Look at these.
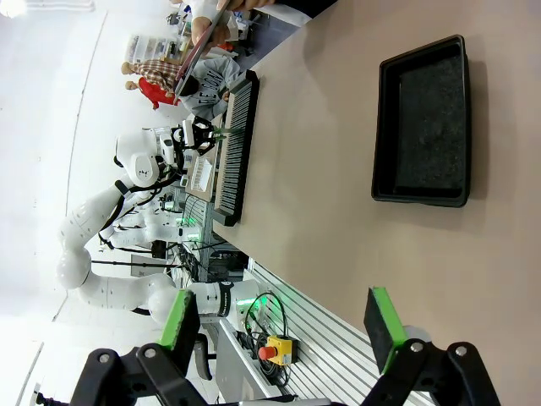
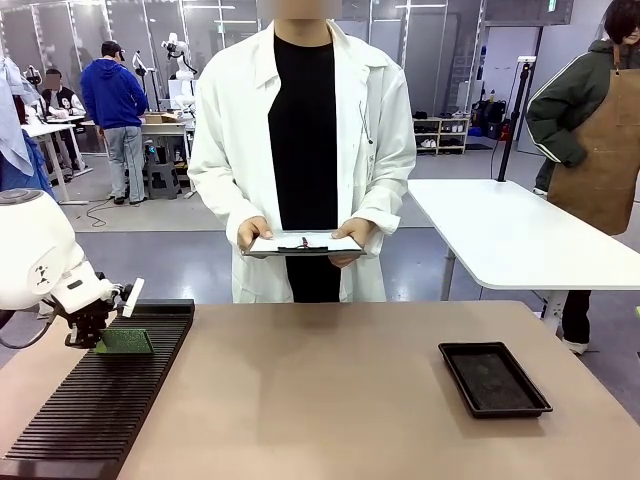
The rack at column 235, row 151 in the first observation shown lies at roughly 95.6 cm from the camera.
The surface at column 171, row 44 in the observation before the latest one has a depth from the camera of 462.1 cm.
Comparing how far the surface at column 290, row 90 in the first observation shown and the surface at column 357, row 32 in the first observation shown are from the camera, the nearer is the surface at column 357, row 32 in the first observation shown.
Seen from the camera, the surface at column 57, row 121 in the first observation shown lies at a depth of 409.1 cm.
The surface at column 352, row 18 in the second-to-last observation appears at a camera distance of 47.3 cm.
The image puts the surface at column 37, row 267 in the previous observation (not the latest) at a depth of 427.2 cm.
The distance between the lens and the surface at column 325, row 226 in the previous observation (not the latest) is 51.7 cm.
